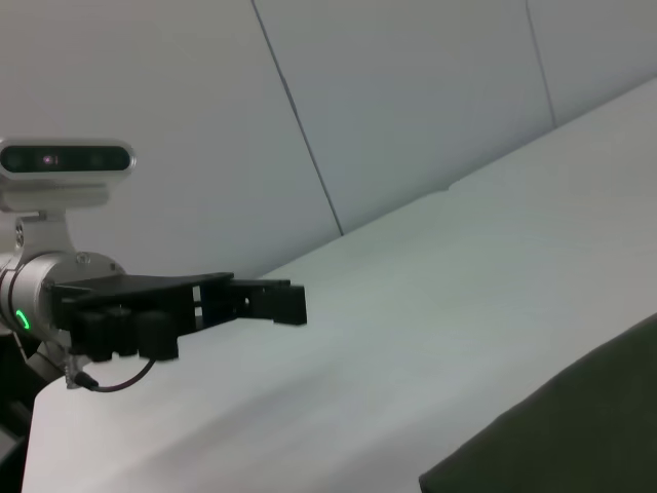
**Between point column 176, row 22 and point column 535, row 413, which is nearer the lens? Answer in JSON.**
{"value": "point column 535, row 413"}

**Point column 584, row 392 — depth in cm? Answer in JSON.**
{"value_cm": 38.4}

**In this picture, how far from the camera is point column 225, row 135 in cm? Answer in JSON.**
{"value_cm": 81.4}

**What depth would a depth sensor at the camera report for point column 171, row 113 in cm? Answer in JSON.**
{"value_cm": 78.5}

